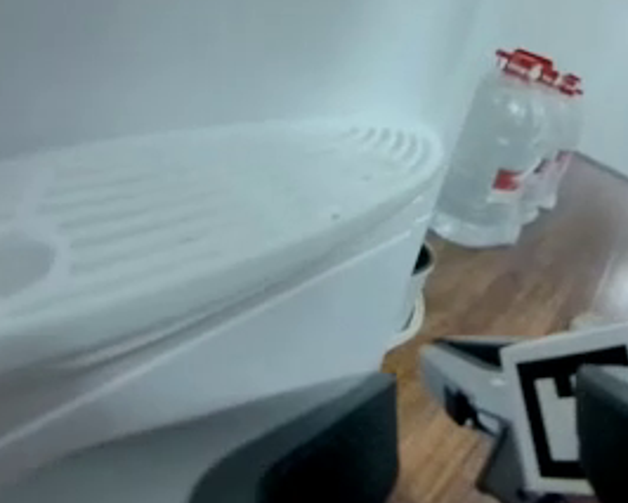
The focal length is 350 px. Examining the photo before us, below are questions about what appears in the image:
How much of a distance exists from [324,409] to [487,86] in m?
0.84

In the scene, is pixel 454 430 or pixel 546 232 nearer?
pixel 454 430

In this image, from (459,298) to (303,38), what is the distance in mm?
714

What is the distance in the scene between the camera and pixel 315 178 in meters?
0.13

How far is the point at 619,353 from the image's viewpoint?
3.60 inches

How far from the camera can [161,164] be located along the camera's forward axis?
0.11 metres

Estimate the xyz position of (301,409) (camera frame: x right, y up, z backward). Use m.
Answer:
(-0.005, -0.041, -0.096)

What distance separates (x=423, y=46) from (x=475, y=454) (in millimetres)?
516

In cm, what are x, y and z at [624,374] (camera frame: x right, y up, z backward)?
(8.4, -4.0, -7.5)

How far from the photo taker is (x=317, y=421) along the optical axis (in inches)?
3.49

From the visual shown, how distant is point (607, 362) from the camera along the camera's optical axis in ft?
0.31

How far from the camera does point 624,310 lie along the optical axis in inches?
28.54

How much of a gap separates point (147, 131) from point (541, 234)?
1223 millimetres

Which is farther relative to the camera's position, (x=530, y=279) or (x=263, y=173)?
(x=530, y=279)

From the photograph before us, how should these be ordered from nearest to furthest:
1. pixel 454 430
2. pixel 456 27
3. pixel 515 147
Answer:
pixel 456 27 → pixel 454 430 → pixel 515 147

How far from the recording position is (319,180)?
129 mm

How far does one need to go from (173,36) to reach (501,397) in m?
0.19

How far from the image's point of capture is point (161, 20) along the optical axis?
0.312 ft

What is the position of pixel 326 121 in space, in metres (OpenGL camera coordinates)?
(0.003, 0.056, -0.154)

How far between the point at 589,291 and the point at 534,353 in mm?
943

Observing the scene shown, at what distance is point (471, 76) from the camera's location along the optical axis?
16.8 centimetres

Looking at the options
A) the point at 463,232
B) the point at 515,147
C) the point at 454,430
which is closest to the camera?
the point at 454,430

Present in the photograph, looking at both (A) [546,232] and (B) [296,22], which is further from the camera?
(A) [546,232]
